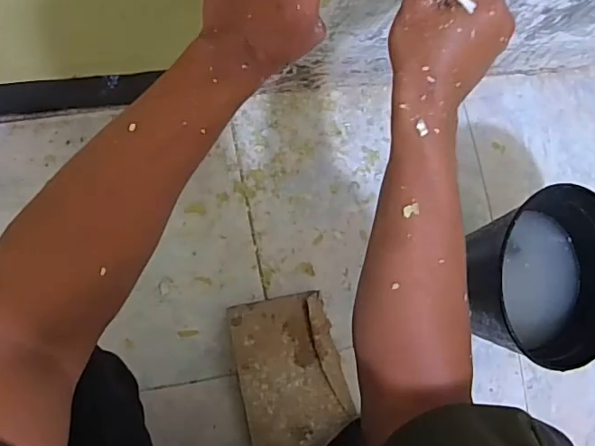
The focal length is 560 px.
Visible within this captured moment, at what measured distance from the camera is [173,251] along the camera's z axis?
29.36 inches

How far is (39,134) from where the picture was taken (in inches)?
27.25

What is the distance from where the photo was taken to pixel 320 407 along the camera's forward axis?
770mm

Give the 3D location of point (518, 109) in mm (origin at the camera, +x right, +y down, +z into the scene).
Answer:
(394, -190, 917)

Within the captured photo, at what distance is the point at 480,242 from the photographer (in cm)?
66.2

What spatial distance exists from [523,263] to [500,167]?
0.731ft

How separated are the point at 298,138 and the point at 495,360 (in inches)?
19.08

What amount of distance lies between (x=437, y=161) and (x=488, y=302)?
35.0cm

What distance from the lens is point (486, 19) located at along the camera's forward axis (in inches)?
12.82

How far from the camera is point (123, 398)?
401mm

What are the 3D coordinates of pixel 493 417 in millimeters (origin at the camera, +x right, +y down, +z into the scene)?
(137, 144, 364)

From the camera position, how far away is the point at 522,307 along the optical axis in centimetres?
73.1

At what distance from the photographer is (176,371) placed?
2.391 ft

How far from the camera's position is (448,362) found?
0.388m

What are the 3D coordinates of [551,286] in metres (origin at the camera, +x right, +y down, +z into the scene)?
(0.357, 0.103, 0.731)
